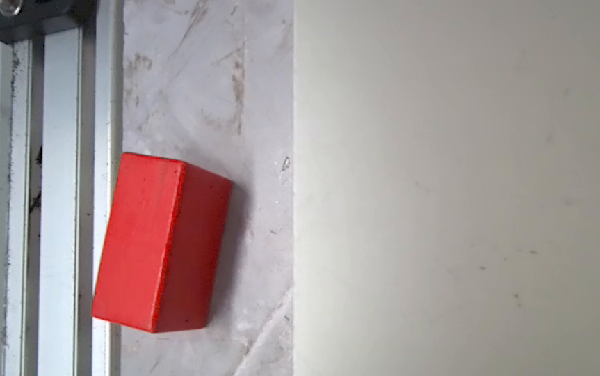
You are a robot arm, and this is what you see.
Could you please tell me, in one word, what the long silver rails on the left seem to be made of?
Metal
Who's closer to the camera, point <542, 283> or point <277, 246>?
point <542, 283>
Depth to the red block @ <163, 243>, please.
7.1 inches
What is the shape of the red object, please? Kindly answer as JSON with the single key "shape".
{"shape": "rectangular block"}
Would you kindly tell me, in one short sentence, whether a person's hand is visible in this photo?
No, there is no person's hand in view.
